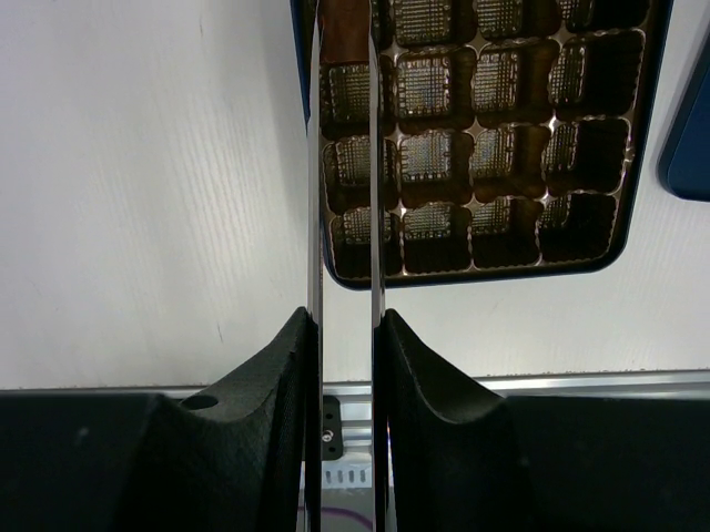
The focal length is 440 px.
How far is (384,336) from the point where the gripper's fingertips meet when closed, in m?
0.026

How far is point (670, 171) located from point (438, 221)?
169 millimetres

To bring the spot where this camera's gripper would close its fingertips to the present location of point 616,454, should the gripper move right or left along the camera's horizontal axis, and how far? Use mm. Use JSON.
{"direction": "right", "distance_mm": 23}

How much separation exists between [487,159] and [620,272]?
0.160 m

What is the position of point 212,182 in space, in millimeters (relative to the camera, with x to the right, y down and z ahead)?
(-100, -60, 301)

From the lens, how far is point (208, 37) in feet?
0.864

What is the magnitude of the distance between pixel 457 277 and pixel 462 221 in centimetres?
3.5

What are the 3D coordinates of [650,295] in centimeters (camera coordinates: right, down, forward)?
(23.2, 2.1, 34.0)

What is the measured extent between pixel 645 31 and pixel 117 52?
0.977 feet

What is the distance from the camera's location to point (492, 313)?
1.135 ft

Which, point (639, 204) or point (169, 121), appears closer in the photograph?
point (169, 121)

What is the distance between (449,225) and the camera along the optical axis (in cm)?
27.5

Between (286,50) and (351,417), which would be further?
(351,417)

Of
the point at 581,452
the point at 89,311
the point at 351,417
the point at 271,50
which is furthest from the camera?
the point at 351,417

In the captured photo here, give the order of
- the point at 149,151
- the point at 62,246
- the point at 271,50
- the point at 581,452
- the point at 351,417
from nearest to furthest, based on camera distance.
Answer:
the point at 581,452, the point at 271,50, the point at 149,151, the point at 62,246, the point at 351,417

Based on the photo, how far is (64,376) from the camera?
1.223ft

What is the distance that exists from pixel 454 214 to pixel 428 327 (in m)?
0.115

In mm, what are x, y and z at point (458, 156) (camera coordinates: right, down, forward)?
(60, -66, 255)

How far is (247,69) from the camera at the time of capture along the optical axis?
271 millimetres

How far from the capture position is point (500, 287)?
336mm

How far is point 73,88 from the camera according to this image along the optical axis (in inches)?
10.83

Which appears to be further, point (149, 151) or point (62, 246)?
point (62, 246)

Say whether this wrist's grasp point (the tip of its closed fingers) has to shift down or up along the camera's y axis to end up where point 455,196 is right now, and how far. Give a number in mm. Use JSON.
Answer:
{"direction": "up", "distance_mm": 61}

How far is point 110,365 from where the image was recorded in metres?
0.368

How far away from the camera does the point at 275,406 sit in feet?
0.240

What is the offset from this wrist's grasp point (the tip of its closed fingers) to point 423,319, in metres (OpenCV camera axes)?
(0.057, 0.023, 0.199)

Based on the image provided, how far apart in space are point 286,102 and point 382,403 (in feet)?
0.716
